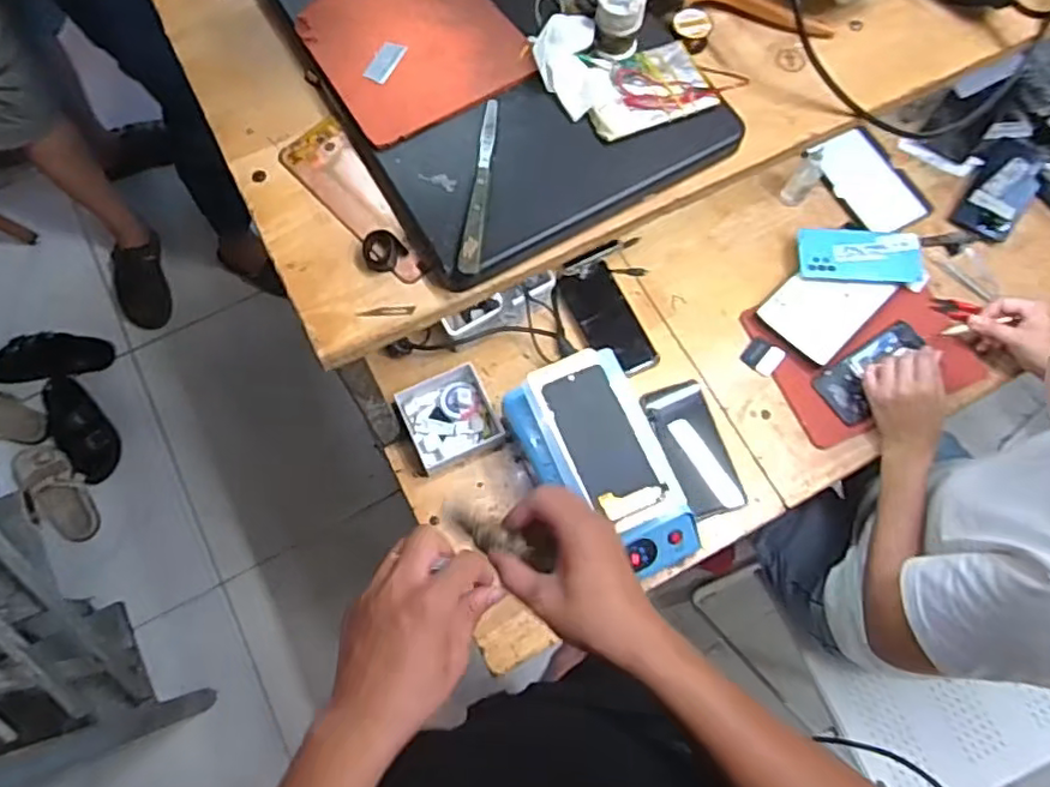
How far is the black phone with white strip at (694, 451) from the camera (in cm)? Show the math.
Edge pixels: (668, 387), (723, 514)
Real span ~ 17.2 cm
Apparent span = sqrt((723 - 668)**2 + (514 - 387)**2) = 138 px
Focal length ~ 710 px
Depth = focal length * real span / apparent span = 710 * 17.2 / 138 = 88.5 cm
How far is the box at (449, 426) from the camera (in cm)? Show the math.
Edge pixels: (407, 437), (490, 402)
Real span ~ 11.1 cm
Apparent span = sqrt((490 - 407)**2 + (437 - 402)**2) = 90 px
Depth = focal length * real span / apparent span = 710 * 11.1 / 90 = 87.6 cm
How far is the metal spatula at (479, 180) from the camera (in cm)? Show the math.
Edge pixels: (492, 98), (467, 276)
Real span ~ 12.9 cm
Apparent span = sqrt((492 - 467)**2 + (276 - 98)**2) = 180 px
Depth = focal length * real span / apparent span = 710 * 12.9 / 180 = 50.9 cm
